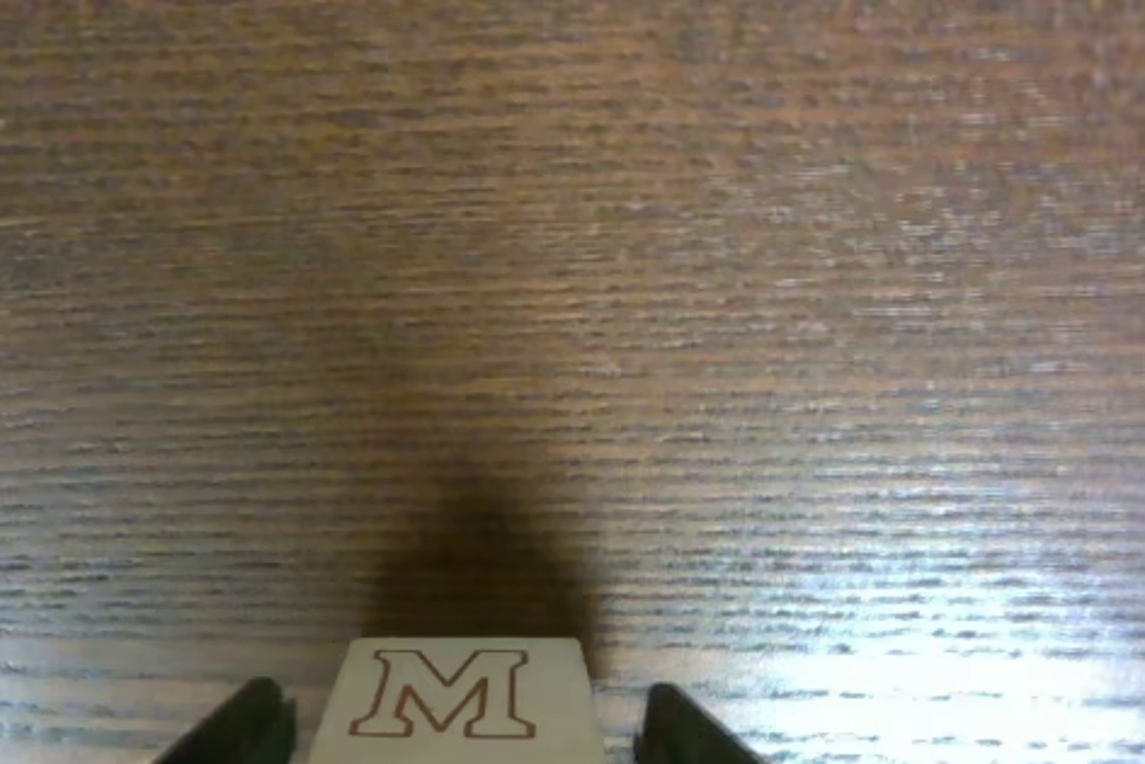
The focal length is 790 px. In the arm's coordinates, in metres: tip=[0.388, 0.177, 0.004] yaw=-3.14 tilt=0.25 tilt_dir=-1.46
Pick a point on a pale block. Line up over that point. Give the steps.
Pale block: at (457, 755)
Spot straight below the gripper: (457, 722)
Error right in the image: about 0.000 m
Error up in the image: about 0.007 m (as if seen from straight overhead; perspective puts the point's pixel below the landing spot)
Image right, in the arm's axes = (cos(yaw), sin(yaw)) = (cos(-3.14), sin(-3.14)) = (-1.000, -0.002)
Image up, in the arm's axes = (-sin(yaw), cos(yaw)) = (0.002, -1.000)
Move = error right * image right + error up * image up = 0.000 * (-1.000, -0.002) + 0.007 * (0.002, -1.000) = (0.000, -0.007) m
Target = tip + move = (0.388, 0.177) + (0.000, -0.007) = (0.388, 0.170) m
Distance to move = sqrt(0.000^2 + (-0.007)^2) = 0.007 m
Lined up before the move (within 0.02 m)? 0.007 < 0.02, so yes
